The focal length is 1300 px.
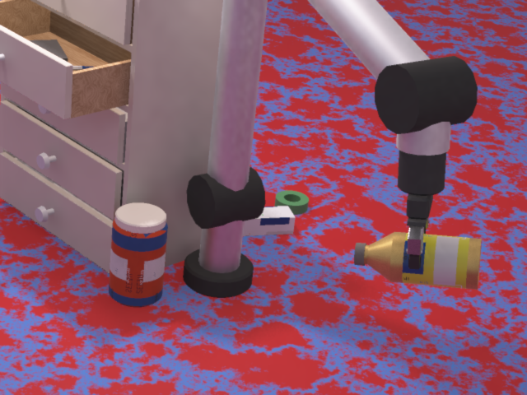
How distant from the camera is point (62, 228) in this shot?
221.6 centimetres

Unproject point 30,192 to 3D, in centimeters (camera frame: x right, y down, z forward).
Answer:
(-40.6, -0.8, 226.5)

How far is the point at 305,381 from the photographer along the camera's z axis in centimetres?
194.4

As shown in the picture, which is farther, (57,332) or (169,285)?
(169,285)

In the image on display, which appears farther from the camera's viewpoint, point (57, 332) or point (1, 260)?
point (1, 260)

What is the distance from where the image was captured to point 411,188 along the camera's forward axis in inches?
65.60

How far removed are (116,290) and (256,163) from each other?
2.048 ft

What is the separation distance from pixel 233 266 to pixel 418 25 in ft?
5.087

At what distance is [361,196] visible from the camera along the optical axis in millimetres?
2529

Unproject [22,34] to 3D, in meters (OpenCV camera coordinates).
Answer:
(-0.412, -0.278, 2.228)

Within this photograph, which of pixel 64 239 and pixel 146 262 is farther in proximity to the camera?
pixel 64 239

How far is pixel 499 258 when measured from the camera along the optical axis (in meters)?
2.357

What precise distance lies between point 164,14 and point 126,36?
68 mm

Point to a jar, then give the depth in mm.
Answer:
[137, 254], 2030 mm

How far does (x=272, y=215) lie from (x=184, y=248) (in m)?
0.199

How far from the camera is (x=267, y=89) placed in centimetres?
297.8

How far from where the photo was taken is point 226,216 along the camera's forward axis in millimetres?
2072

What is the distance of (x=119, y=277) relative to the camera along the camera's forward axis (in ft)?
6.750
